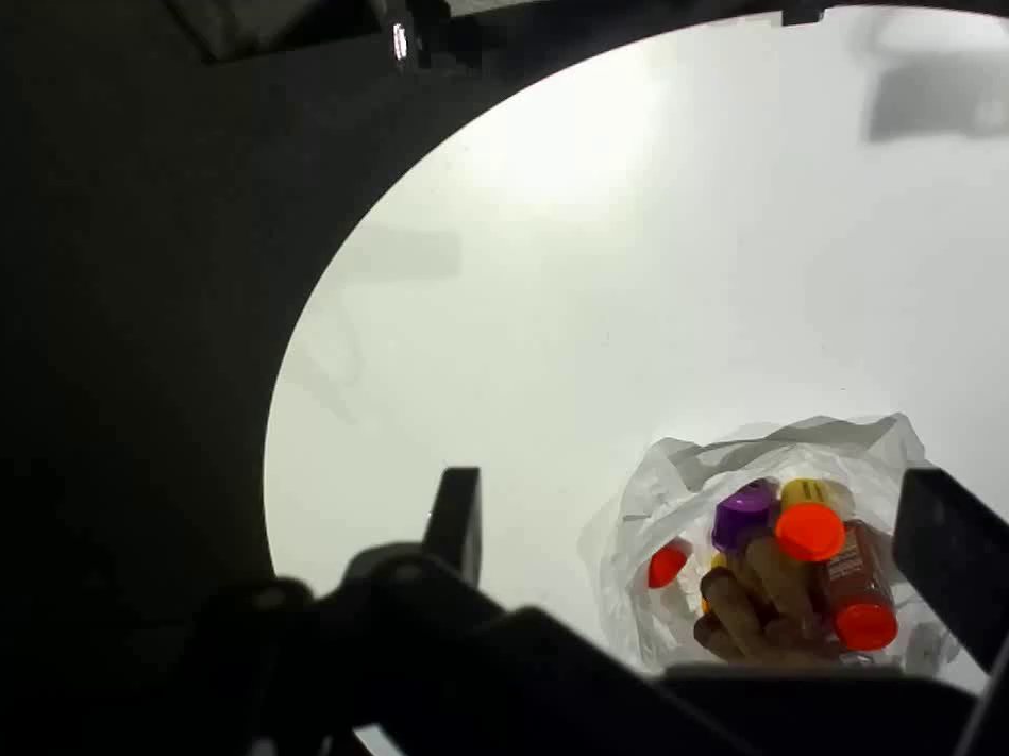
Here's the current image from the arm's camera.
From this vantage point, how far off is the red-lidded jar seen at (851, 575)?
~59.3 centimetres

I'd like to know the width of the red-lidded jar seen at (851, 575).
~4.8 centimetres

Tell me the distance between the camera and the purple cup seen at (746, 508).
~62.5 centimetres

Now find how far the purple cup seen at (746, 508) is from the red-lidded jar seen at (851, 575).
~9.0 centimetres

